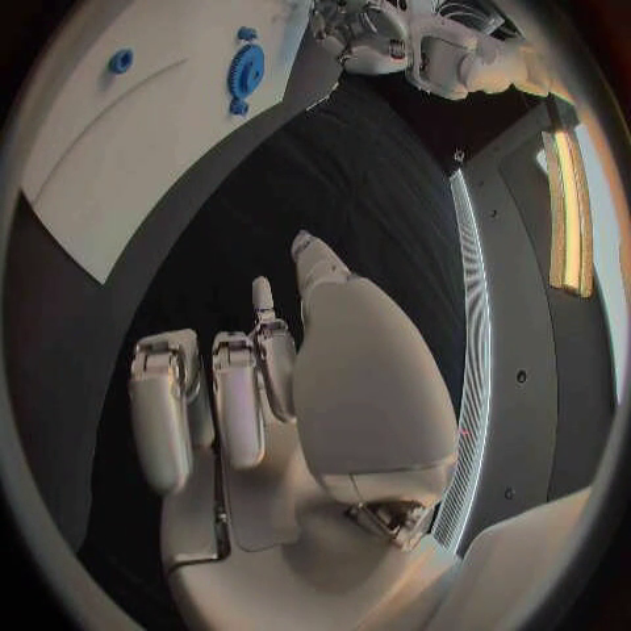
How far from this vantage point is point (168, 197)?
0.162 m

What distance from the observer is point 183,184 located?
6.92 inches

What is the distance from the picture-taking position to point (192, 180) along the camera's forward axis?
19.0 centimetres
